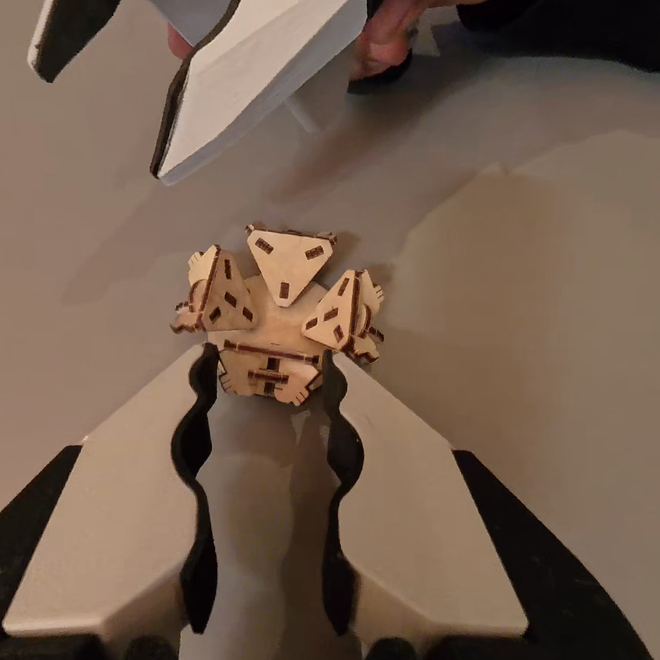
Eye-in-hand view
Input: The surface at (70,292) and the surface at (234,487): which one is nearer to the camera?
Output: The surface at (234,487)
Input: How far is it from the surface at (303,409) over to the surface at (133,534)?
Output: 10.6 cm
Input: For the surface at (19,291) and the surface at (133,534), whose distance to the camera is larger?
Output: The surface at (19,291)
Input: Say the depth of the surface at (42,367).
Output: 16.5 cm
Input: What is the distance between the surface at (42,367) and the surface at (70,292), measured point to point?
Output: 3.3 cm
